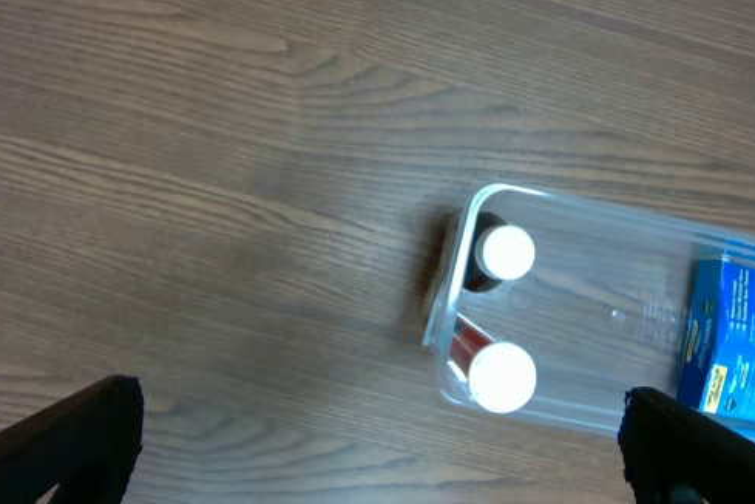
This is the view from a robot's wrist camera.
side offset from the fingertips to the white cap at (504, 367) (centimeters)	right 6
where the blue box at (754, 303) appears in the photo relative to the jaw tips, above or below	above
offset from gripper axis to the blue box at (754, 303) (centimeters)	right 28, then down 14
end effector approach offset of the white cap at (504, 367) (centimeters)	12
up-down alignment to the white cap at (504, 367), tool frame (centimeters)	down 10
